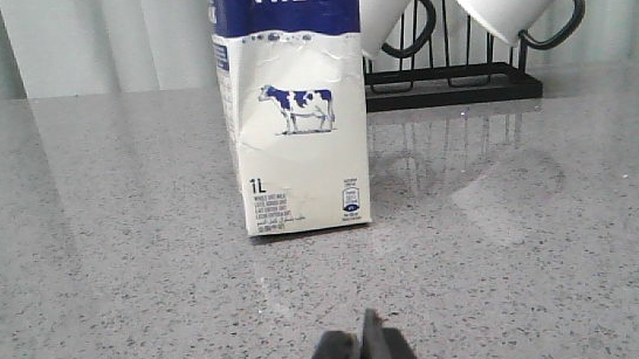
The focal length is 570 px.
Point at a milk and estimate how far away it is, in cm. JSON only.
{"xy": [288, 55], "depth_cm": 29.4}
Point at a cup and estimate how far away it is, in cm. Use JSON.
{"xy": [506, 8], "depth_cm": 52.7}
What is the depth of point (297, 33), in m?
0.291
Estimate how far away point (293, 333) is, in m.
0.254
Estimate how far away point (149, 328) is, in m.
0.265
